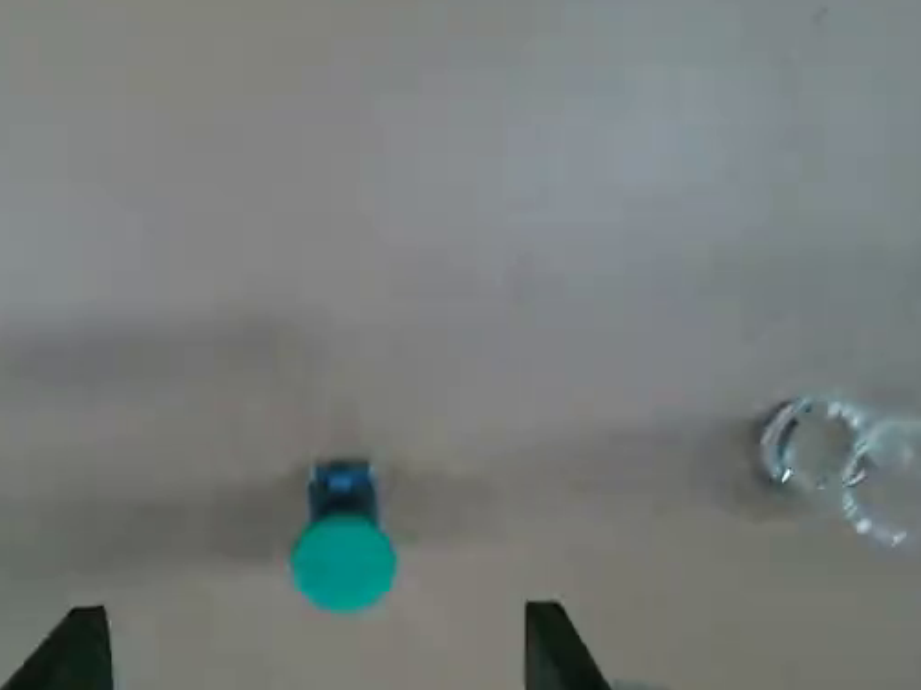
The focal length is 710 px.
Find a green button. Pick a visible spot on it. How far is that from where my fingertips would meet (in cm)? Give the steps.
Where the fingertips would meet: at (323, 608), depth ~ 15.6 cm
Green button: at (342, 559), depth ~ 26.0 cm
Forward = object depth - fingertip depth = 26.0 - 15.6 = 10.4 cm
Right of the fingertips ~ 0.1 cm
Down from the fingertips ~ 1.9 cm
Straight-line distance = sqrt(forward**2 + right**2 + down**2) = sqrt(10.4**2 + 0.1**2 + 1.9**2) = 10.6 cm
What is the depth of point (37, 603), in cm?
34.0
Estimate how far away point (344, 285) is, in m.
0.319
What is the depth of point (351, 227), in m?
0.315
